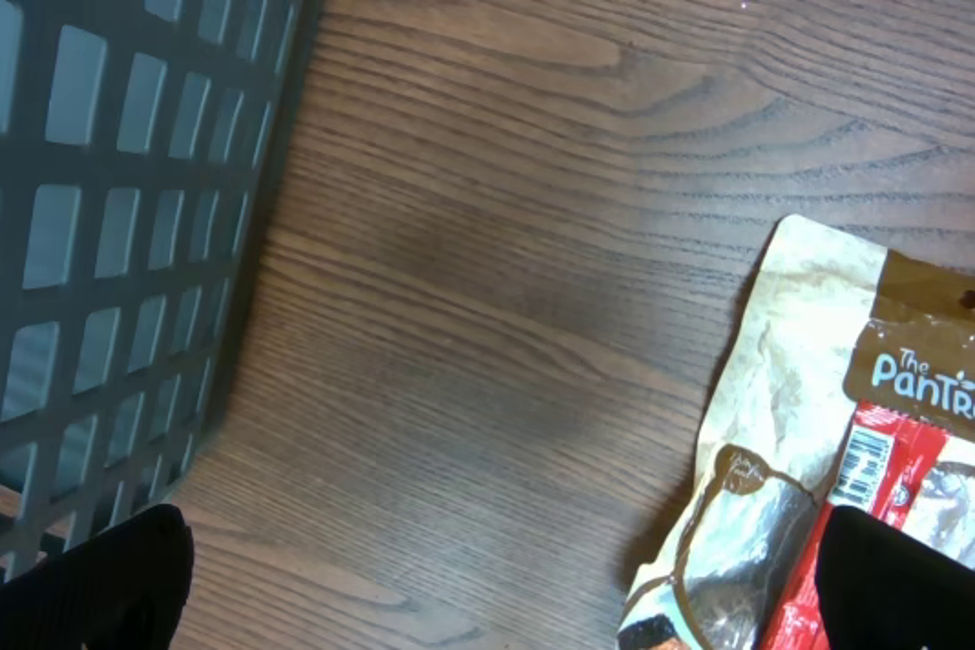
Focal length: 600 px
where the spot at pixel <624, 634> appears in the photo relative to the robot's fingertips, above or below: below
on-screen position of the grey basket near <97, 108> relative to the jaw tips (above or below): above
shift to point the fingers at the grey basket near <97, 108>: left by 9.3 cm, up by 5.8 cm
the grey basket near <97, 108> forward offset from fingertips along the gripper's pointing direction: 7.7 cm
